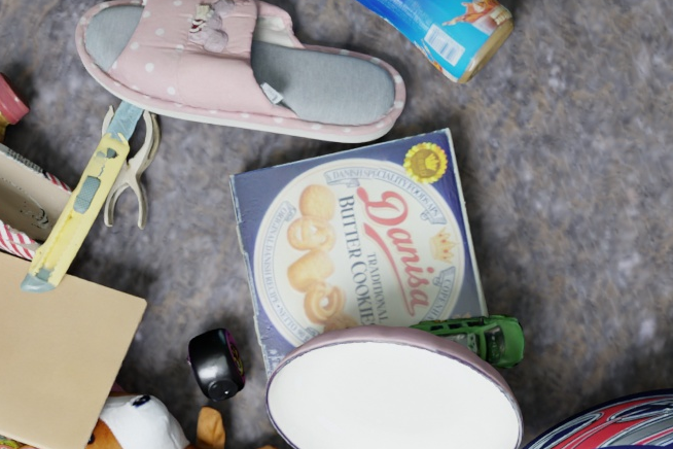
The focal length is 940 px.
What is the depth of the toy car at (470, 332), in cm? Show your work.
Edge pixels: (412, 327), (521, 327)
Real span ≈ 8.4 cm
Span in pixels = 521 - 412 = 109 px
Depth = focal length × real span / span in pixels = 940 × 8.4 / 109 = 72.4 cm
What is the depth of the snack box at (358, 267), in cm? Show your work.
Edge pixels: (247, 274), (469, 225)
Real span ≈ 18.5 cm
Span in pixels = √((469 - 247)² + (274 - 225)²) = 227 px
Depth = focal length × real span / span in pixels = 940 × 18.5 / 227 = 76.6 cm
